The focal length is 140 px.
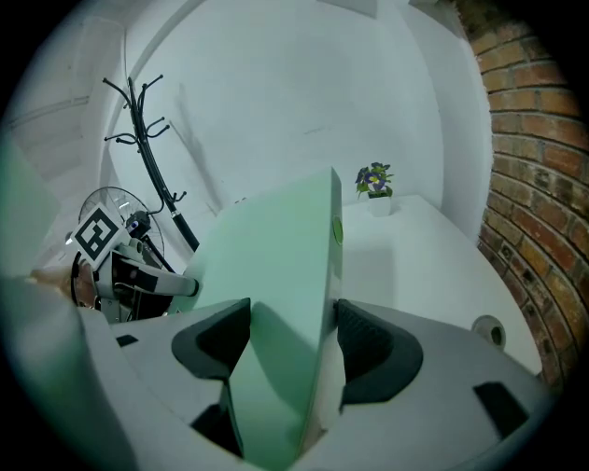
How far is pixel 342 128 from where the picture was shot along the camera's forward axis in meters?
0.40

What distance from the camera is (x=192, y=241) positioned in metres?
0.60

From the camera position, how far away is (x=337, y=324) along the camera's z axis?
87mm

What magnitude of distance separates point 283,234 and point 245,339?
3.26 inches

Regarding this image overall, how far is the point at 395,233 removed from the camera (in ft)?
1.06

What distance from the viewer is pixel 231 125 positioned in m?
0.47

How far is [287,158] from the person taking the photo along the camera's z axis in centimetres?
50.4

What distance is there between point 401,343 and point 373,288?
238mm

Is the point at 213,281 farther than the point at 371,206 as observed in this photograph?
No

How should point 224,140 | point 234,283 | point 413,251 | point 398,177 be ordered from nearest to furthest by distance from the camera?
point 234,283 → point 413,251 → point 398,177 → point 224,140

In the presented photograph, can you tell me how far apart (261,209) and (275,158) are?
1.554 ft

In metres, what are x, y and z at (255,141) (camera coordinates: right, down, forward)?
(-0.157, -0.378, 0.493)

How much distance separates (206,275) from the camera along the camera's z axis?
5.29 inches

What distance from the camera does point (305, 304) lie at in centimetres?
8.5

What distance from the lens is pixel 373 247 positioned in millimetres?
318

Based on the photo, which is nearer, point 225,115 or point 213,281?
point 213,281

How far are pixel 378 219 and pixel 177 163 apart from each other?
103.1 cm

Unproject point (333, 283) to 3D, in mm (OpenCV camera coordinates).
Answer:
(28, 34, 95)

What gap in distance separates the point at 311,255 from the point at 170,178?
1074mm

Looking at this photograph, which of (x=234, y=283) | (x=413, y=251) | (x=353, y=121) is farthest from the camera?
(x=353, y=121)

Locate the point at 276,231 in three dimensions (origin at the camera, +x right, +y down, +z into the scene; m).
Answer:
(-0.015, -0.003, 0.117)

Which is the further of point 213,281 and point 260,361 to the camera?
point 213,281

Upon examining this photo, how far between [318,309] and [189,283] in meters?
0.14
